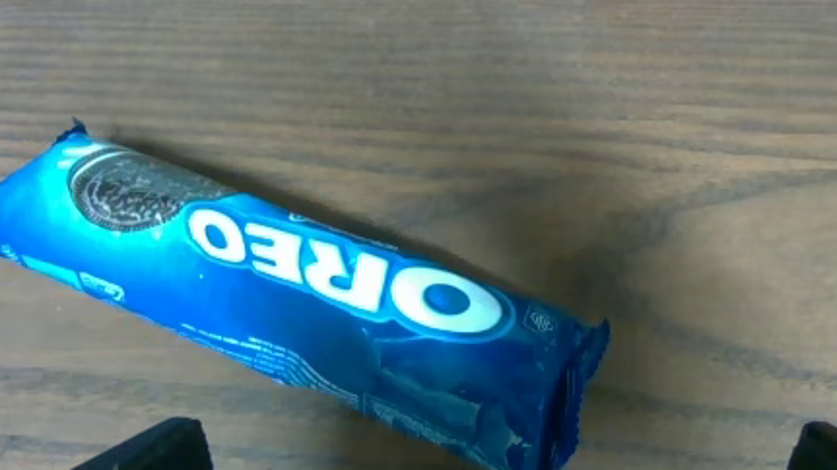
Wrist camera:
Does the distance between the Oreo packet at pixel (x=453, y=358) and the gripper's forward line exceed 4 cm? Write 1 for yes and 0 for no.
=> 0
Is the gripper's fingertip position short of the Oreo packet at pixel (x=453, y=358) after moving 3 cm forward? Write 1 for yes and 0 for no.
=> 1
